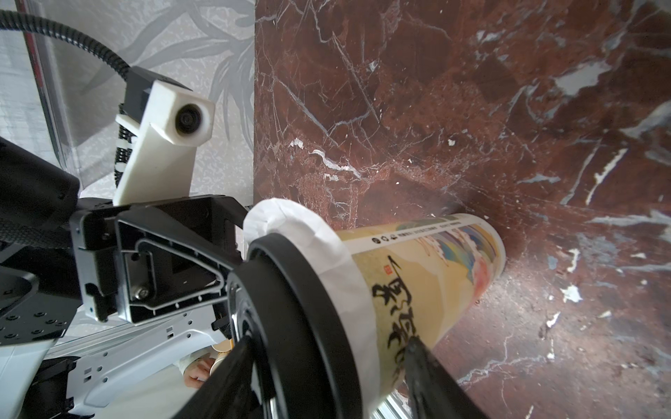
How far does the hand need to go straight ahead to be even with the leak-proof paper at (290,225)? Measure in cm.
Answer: 2.0 cm
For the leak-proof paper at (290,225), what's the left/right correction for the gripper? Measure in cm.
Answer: left: 1.6 cm
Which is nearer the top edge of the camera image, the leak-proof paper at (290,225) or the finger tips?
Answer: the leak-proof paper at (290,225)
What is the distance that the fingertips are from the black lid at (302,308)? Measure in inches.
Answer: 1.1 in
